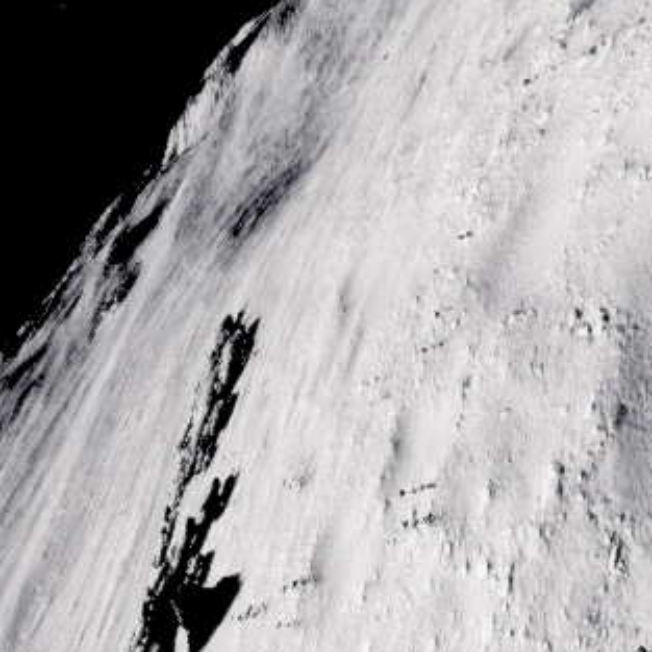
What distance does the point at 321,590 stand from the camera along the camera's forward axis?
443cm

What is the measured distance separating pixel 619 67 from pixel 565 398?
1.93m

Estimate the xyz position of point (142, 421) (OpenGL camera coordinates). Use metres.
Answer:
(-9.94, -5.11, -34.85)

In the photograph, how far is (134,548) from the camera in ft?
79.5

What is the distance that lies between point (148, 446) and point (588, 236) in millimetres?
29635

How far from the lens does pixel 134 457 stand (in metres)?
32.5

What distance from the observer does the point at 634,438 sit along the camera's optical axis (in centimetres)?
231

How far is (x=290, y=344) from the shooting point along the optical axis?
10.2 metres

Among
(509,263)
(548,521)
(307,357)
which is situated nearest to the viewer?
(548,521)

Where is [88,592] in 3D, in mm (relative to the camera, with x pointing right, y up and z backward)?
(-10168, -11300, -27552)

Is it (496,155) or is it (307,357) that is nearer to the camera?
(496,155)

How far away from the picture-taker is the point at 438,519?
332 centimetres

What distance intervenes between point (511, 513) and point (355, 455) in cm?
227

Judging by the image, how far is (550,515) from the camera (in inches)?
99.8

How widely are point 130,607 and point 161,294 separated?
50936 millimetres

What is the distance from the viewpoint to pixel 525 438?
2.90 m

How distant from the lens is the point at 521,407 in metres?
3.04

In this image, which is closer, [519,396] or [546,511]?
[546,511]

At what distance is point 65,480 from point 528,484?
53.0 m

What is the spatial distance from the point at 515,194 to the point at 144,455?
2894 centimetres

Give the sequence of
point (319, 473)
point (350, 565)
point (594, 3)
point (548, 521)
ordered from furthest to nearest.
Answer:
point (319, 473), point (594, 3), point (350, 565), point (548, 521)

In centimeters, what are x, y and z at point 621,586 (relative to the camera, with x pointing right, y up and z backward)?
(81, -73, -210)
